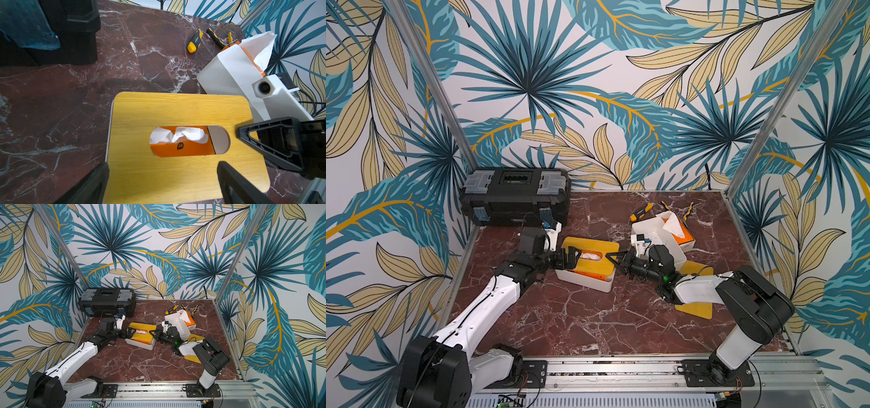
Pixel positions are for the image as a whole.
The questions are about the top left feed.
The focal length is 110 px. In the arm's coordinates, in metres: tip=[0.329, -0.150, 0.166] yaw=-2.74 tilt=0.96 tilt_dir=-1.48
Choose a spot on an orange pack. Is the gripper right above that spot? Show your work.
Orange pack: pixel (185, 150)
Where the gripper would land: (149, 163)
Gap right in the image ~ 0.063 m
Gap up in the image ~ 0.016 m
Image right, in the arm's axes = (cos(yaw), sin(yaw)) = (cos(-2.74), sin(-2.74)) = (-0.920, -0.391)
Image up, in the arm's axes = (-sin(yaw), cos(yaw)) = (0.391, -0.920)
Move = gap right * image right + gap up * image up = 0.063 * (-0.920, -0.391) + 0.016 * (0.391, -0.920) = (-0.052, -0.039) m
Goal = tip + move = (0.329, -0.150) + (-0.052, -0.039) = (0.277, -0.189) m
Distance to move = sqrt((-0.052)**2 + (-0.039)**2) = 0.065 m
Lined up (within 0.02 m)? 0.065 >= 0.02, so no
